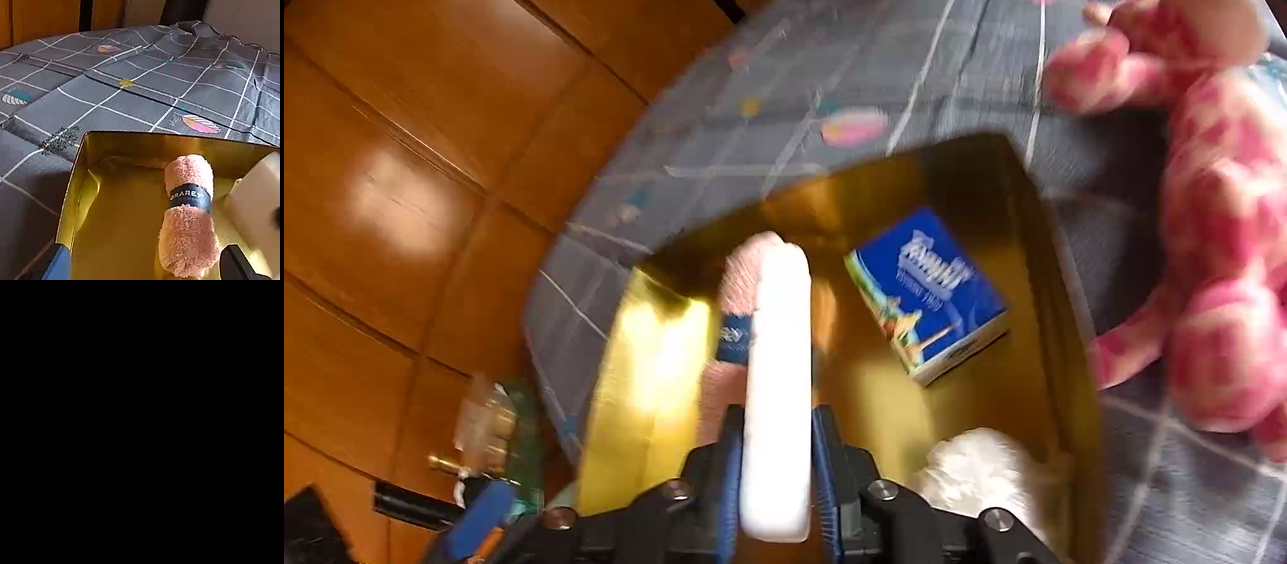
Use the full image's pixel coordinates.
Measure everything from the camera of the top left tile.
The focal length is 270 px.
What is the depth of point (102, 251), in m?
0.24
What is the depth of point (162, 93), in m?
0.49
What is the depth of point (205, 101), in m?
0.49
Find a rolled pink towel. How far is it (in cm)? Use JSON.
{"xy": [186, 221], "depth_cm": 22.9}
